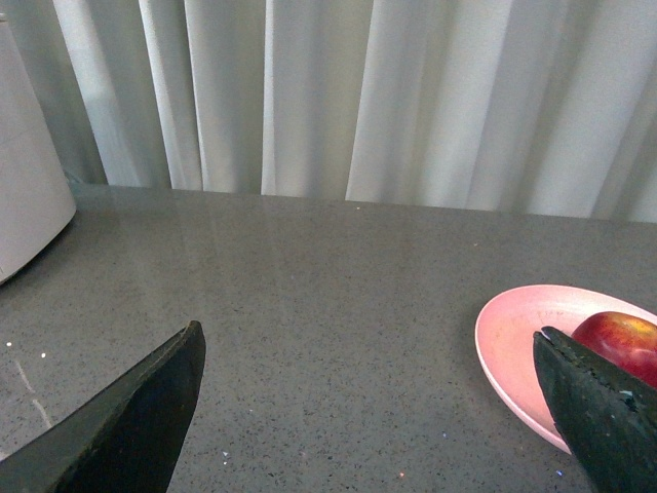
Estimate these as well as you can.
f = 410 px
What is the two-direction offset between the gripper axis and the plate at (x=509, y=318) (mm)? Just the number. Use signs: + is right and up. 194, -222
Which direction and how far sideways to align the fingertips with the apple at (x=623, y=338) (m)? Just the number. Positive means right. 0.241
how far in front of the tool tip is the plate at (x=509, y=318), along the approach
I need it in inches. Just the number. 11.0
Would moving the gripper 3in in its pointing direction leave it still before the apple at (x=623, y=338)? yes
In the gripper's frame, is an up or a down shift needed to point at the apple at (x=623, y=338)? down
